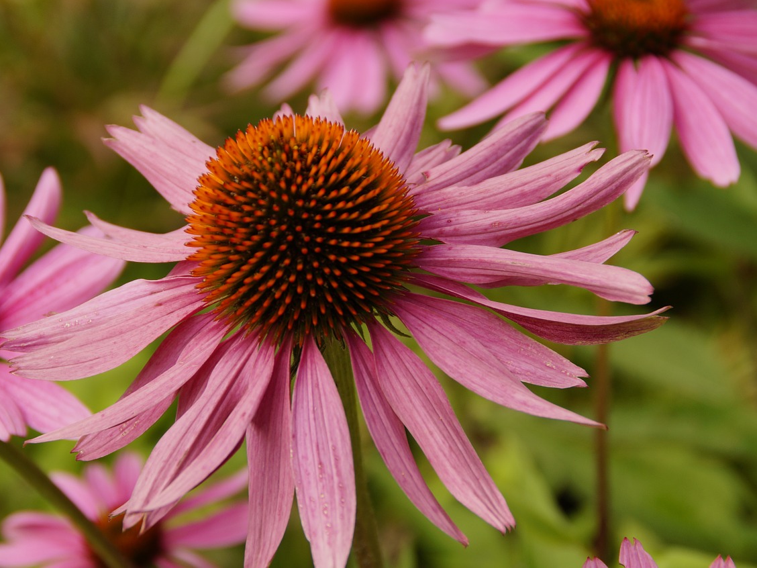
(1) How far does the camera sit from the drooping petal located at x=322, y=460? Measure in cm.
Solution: 15.7
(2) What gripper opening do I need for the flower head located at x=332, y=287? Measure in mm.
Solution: 91
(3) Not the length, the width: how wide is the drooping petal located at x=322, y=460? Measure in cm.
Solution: 0.8
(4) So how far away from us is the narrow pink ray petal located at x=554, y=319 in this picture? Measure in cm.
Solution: 16.0
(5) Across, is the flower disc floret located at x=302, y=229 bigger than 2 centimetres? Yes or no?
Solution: yes
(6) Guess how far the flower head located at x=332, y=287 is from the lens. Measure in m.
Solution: 0.174
